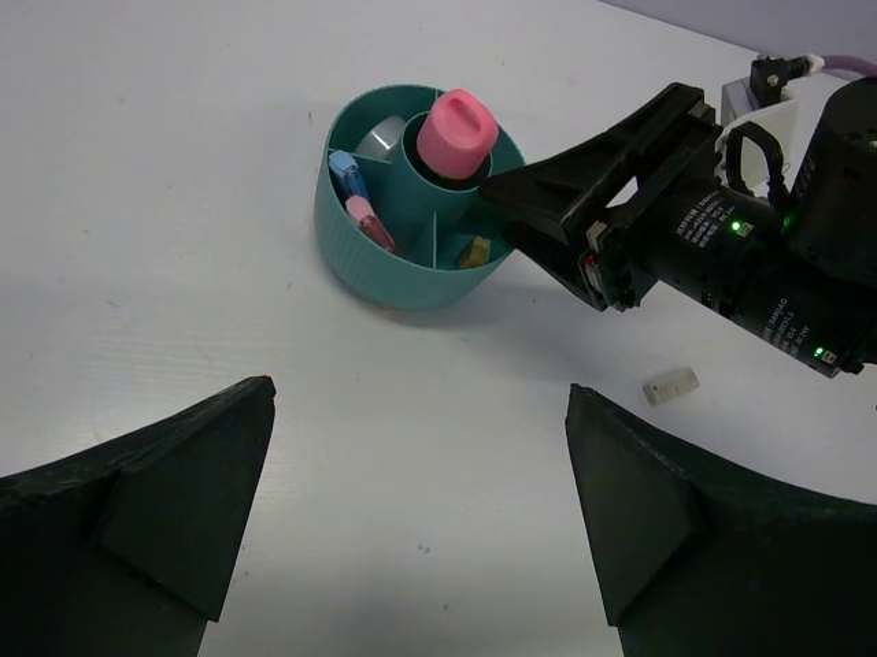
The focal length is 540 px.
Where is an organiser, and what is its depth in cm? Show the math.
Pixel: (430, 219)
Endpoints: (318, 184), (491, 208)
Apparent size = sqrt((491 - 318)^2 + (208 - 184)^2) = 175 px
Physical size: about 11.3 cm
Depth = focal length * physical size / apparent size = 540 * 11.3 / 175 = 34.9 cm
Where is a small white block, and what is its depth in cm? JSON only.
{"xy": [674, 383], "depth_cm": 47.5}
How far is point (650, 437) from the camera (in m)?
0.102
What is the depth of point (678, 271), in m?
0.268
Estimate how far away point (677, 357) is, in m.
0.500
